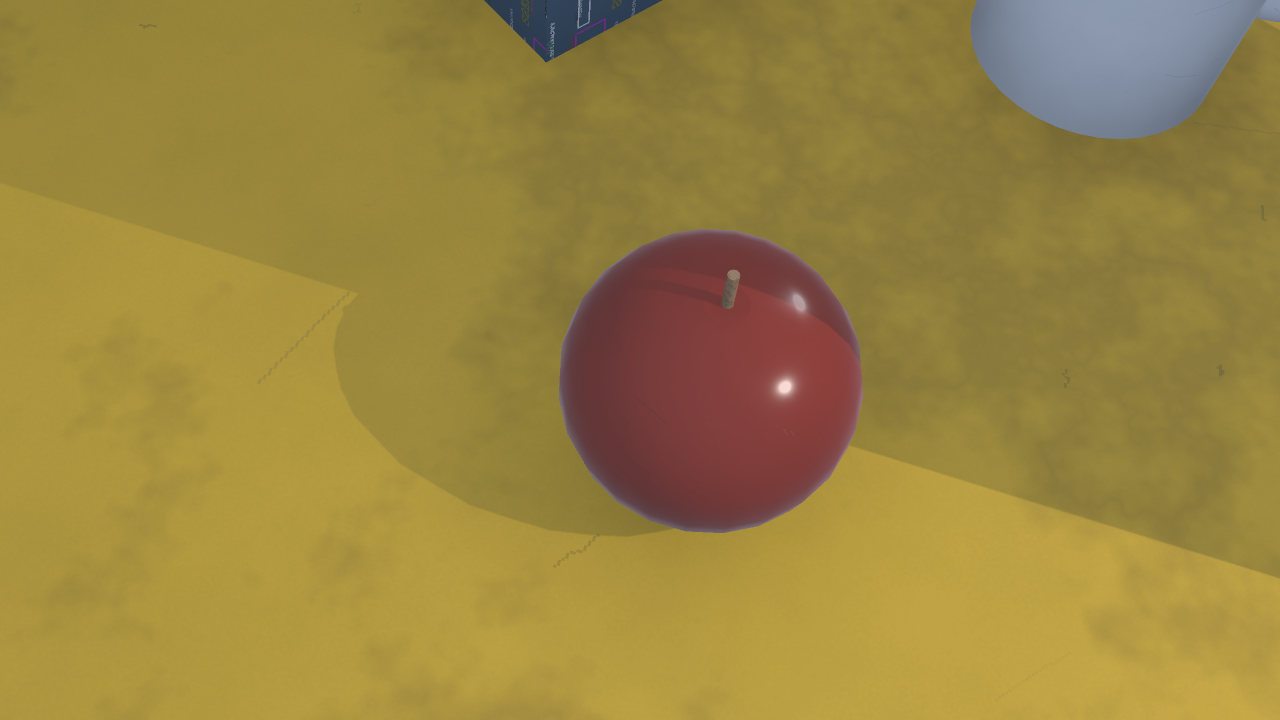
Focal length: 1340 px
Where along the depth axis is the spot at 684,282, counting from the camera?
27.1 centimetres
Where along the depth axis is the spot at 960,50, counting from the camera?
39.3 centimetres
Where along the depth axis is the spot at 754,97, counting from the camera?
37.8 centimetres
